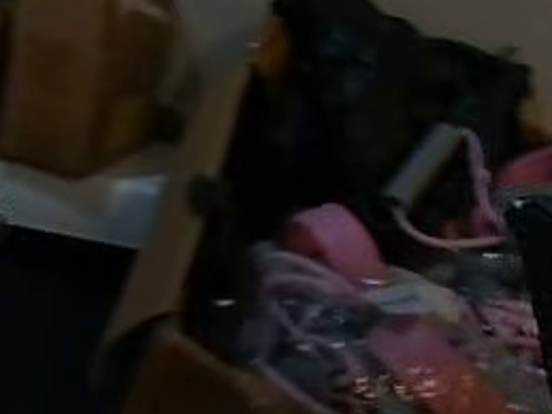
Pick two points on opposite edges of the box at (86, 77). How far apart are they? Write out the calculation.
Physical size: about 18.0 cm
Opposite edges: (8, 65), (156, 88)
Apparent size = sqrt((156 - 8)^2 + (88 - 65)^2) = 150 px
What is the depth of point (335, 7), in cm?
84.4
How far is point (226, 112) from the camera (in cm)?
83.1
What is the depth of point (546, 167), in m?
0.822
